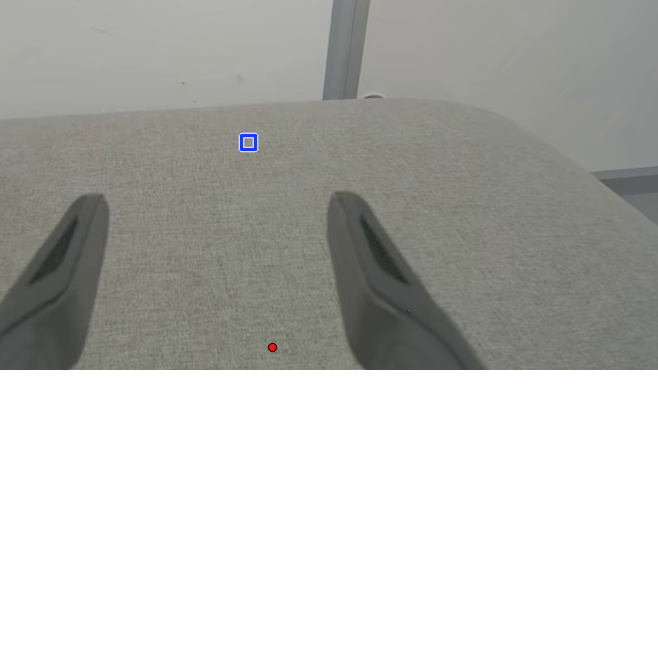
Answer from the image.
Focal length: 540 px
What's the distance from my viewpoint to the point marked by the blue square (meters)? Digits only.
0.384

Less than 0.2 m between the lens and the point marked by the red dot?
no

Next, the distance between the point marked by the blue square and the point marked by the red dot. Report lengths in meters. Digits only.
0.176

